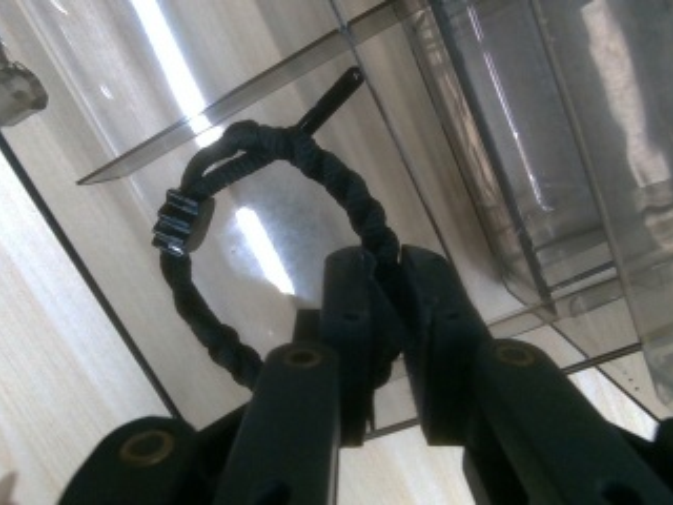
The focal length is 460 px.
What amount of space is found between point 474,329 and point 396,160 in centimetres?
7.5

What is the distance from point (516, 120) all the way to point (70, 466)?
196 millimetres

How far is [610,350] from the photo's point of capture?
0.503 feet

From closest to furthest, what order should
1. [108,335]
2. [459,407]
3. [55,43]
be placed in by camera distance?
[459,407]
[55,43]
[108,335]

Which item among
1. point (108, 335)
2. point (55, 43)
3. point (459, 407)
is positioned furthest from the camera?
point (108, 335)

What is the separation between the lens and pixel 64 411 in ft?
0.537

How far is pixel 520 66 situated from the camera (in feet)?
0.427

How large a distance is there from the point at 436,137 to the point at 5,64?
0.108 m

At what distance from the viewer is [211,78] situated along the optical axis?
0.133 meters

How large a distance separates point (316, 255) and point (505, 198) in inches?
2.42

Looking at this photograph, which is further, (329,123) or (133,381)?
(133,381)

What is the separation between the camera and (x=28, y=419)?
165 millimetres

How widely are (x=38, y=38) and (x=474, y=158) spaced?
0.132m

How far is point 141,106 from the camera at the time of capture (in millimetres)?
136

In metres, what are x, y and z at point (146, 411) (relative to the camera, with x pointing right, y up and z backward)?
(-0.068, -0.057, -0.163)

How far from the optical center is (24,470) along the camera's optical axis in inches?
6.72

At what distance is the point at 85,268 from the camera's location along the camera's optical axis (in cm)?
14.9

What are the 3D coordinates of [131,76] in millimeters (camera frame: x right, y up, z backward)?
(-60, 51, -133)

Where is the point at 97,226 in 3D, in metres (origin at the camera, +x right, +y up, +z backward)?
(-0.076, 0.008, -0.145)

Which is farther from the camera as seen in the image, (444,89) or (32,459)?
(32,459)

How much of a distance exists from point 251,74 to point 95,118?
0.049 metres

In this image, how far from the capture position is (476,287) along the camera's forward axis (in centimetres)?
14.9

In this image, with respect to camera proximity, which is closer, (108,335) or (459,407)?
(459,407)
